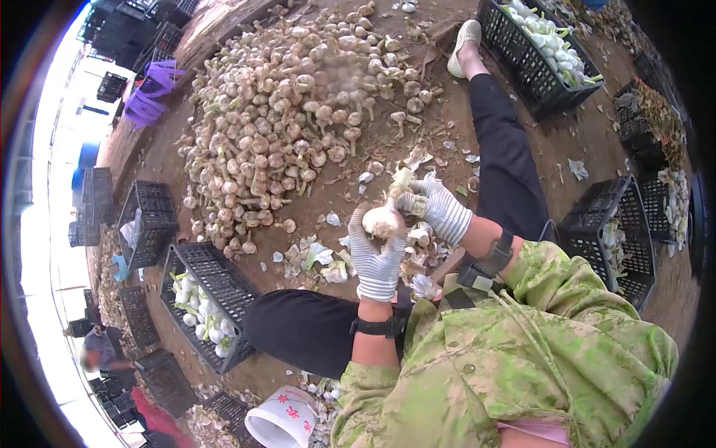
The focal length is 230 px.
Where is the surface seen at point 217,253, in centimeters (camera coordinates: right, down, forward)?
(-56.6, 10.7, 79.9)

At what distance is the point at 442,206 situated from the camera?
30.0 centimetres

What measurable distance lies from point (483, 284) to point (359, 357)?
0.223m

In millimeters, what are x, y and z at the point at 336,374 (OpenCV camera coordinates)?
(-39, 271, 361)

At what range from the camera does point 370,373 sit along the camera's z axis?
30.3 centimetres

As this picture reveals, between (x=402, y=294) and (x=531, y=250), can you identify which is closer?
(x=531, y=250)

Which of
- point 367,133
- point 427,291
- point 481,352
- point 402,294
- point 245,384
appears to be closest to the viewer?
point 481,352

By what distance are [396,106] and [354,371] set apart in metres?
0.708

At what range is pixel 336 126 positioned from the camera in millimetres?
692

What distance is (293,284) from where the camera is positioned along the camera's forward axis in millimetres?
750

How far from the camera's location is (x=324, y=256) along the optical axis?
699 millimetres

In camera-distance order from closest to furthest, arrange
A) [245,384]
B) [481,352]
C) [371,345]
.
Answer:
1. [481,352]
2. [371,345]
3. [245,384]

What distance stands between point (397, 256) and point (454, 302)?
142 millimetres

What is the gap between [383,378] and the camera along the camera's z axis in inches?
11.76

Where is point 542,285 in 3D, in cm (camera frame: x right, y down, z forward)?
(25.1, 7.9, 22.7)

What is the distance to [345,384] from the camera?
30.3cm

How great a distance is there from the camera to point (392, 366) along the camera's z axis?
0.318m

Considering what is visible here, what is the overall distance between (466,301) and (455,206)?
0.536ft

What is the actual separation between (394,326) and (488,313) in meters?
0.150

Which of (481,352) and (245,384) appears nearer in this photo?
(481,352)

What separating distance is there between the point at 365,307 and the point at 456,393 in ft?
0.694

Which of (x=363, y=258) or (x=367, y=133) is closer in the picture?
(x=363, y=258)

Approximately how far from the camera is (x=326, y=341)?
0.366m
